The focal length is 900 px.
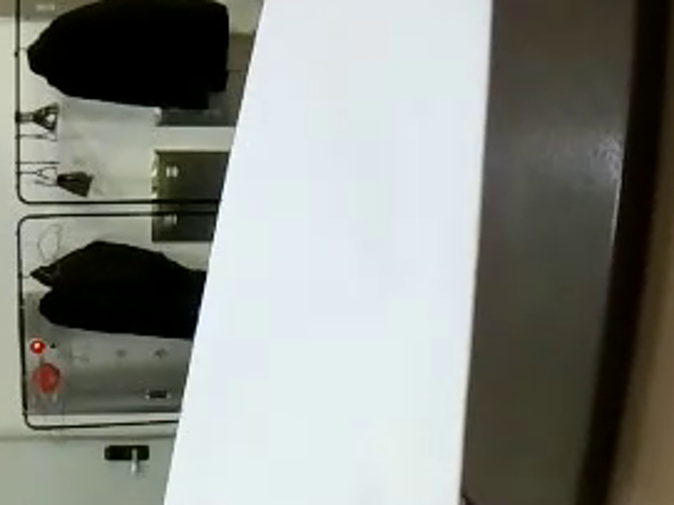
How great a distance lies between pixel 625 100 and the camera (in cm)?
41.6

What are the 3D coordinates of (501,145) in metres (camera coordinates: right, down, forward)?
(0.103, -0.068, 0.557)

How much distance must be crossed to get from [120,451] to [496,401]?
13.270 ft

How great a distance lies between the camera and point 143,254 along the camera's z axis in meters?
4.071

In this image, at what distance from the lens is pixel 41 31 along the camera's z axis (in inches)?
146.35

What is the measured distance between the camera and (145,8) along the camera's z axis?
354.6 cm

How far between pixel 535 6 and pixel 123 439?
4.136m

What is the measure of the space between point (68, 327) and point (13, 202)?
0.667 meters

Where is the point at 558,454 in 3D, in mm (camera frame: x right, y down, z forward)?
(124, 110, 480)

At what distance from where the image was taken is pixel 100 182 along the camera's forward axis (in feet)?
13.107

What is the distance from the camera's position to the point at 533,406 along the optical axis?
510 mm

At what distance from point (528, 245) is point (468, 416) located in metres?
0.140

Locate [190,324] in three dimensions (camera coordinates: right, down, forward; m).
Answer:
(-0.679, 0.332, 4.116)

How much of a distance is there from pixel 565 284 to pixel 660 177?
98 mm

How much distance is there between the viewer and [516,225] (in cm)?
53.7

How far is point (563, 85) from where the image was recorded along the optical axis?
47.7 centimetres

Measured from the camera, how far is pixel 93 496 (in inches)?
170.98

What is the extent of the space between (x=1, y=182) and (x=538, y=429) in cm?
378.2
